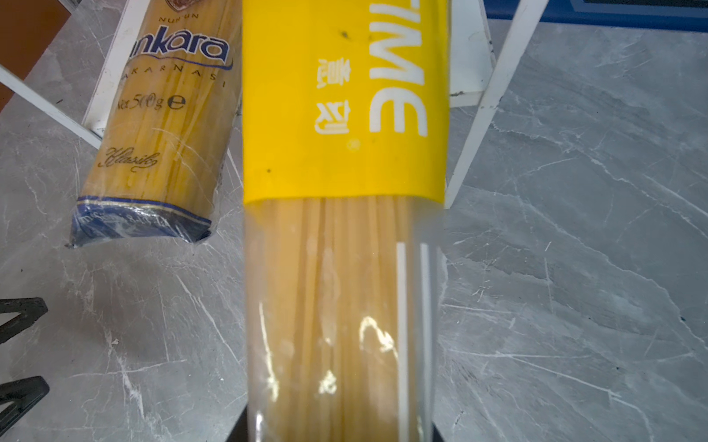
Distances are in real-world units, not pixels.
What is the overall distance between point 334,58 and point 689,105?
47.3cm

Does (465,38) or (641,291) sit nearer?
(465,38)

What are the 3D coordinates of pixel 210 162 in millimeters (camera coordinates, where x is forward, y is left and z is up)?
(170, 83, 32)

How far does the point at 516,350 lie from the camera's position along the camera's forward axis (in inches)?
11.01

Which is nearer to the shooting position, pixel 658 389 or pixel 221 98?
pixel 221 98

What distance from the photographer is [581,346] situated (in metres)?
0.28

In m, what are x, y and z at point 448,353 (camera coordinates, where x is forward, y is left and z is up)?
(0.284, -0.089, -0.118)

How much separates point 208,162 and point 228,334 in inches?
8.27

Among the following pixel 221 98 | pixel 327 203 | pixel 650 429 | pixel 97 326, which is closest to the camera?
pixel 327 203

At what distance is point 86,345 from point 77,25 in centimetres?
55.6

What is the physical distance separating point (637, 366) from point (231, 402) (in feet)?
1.22

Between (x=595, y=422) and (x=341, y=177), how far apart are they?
1.067 feet

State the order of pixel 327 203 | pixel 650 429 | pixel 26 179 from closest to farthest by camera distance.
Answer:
pixel 327 203 < pixel 650 429 < pixel 26 179

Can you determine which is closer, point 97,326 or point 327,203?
point 327,203

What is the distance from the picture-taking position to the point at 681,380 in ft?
0.86

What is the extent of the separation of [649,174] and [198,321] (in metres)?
0.50

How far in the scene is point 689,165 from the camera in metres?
0.33

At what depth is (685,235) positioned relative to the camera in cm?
30.1

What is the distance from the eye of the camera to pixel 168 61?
176 millimetres

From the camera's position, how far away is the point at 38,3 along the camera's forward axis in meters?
0.55

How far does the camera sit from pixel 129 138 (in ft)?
0.51

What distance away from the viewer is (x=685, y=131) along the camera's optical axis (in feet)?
1.11

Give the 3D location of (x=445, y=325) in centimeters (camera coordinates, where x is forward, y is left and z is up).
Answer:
(29.3, -8.9, -9.6)
